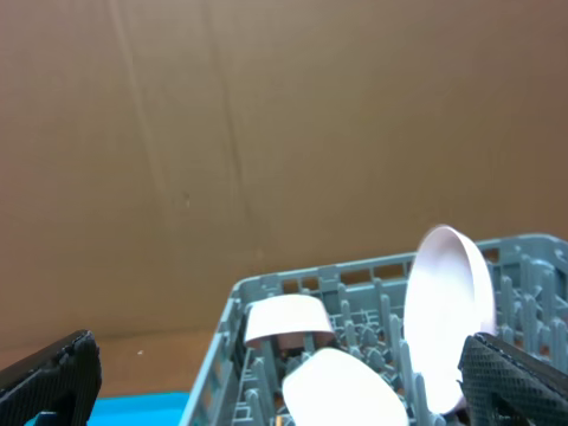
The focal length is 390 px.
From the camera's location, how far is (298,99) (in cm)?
58.7

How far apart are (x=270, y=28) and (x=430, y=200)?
0.358 meters

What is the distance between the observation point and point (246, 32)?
570mm

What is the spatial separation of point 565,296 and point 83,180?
0.771 m

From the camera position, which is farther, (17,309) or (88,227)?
(17,309)

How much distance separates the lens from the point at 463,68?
551 millimetres

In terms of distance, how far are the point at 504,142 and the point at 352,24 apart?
28.6cm

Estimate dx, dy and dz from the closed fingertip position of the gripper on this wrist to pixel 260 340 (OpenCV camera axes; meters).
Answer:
(-0.027, 0.120, 0.372)

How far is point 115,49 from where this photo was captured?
59.7 centimetres

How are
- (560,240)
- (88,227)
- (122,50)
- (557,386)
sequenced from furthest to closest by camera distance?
1. (88,227)
2. (122,50)
3. (560,240)
4. (557,386)

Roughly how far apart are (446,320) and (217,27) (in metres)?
0.506

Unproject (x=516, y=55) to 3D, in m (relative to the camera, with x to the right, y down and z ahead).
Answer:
(0.329, -0.224, 0.540)

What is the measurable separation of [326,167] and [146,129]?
300 millimetres

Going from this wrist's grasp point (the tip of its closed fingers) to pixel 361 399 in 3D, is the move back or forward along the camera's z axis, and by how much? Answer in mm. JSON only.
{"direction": "forward", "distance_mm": 227}

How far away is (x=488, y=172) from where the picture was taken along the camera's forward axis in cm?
58.5

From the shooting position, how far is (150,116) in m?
0.618

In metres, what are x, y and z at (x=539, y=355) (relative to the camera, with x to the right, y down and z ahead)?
(0.303, 0.170, 0.456)

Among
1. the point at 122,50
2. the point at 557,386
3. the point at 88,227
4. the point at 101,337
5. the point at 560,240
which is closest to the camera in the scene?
the point at 557,386

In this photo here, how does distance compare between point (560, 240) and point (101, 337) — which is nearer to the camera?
point (560, 240)

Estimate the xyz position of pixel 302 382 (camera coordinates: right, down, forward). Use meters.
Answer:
(0.016, 0.152, 0.343)

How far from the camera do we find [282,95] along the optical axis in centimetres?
58.7

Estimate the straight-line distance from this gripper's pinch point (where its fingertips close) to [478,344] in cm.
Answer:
4.7

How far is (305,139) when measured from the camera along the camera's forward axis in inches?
23.65

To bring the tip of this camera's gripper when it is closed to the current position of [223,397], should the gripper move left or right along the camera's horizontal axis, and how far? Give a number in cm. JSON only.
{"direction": "left", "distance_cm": 6.7}

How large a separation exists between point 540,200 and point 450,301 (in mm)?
301

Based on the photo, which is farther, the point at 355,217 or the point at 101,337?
the point at 101,337

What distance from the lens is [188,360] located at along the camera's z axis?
24.38 inches
